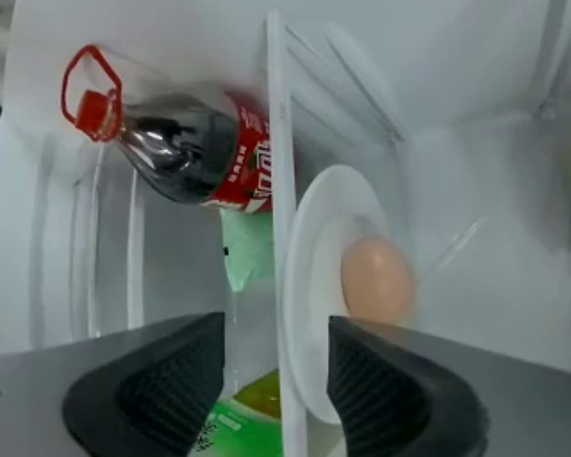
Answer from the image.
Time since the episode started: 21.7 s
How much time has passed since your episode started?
21.7 s

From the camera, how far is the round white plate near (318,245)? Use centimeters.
13.8

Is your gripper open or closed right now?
Open

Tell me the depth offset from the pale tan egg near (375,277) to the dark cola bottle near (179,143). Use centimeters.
3.7

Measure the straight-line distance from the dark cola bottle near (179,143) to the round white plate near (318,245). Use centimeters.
13.0

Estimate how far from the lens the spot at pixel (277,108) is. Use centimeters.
13.1

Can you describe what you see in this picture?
Your two dark gripper fingers are in front of a white compartment holding an egg on a white plate, with a bottle of dark drink and some green packaging on the other side of a white divider.

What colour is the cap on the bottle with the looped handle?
Red

